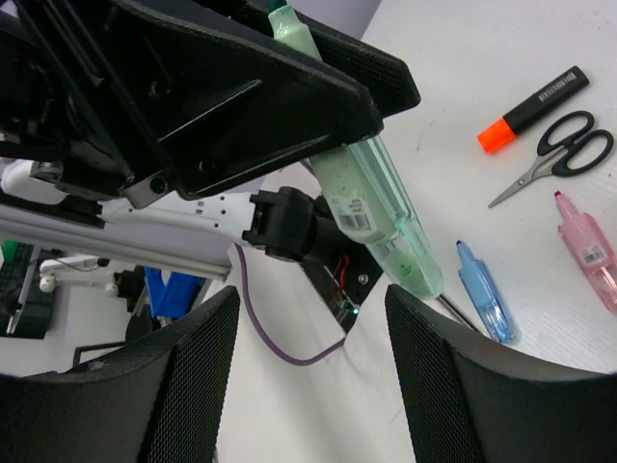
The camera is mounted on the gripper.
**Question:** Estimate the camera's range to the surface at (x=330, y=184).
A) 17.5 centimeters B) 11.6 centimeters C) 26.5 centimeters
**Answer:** B)

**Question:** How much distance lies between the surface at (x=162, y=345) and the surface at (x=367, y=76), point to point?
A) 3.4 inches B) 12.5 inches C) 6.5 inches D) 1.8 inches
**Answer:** A)

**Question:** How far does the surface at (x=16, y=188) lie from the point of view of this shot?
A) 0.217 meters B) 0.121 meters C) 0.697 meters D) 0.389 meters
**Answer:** D)

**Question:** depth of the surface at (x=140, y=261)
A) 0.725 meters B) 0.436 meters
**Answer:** A)

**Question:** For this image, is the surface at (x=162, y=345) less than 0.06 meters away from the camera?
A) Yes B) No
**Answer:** B)

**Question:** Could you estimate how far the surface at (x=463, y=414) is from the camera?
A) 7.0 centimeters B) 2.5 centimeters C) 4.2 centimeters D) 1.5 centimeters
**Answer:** A)

